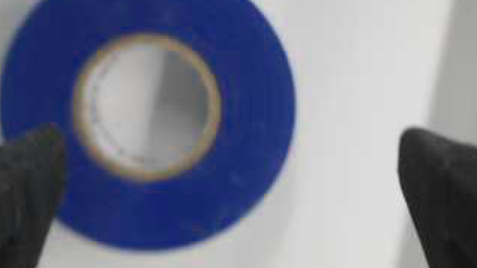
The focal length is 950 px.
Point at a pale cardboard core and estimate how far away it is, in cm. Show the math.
Location: (145, 107)
Edges: (146, 33), (146, 180)
Size in the image = 180 - 33 = 147 px
Real size ~ 3.7 cm
Distance from the camera = focal length * real size / size in the image = 950 * 3.7 / 147 = 23.9 cm
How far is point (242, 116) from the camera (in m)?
0.238
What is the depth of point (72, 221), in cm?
24.3
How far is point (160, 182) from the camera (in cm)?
24.1
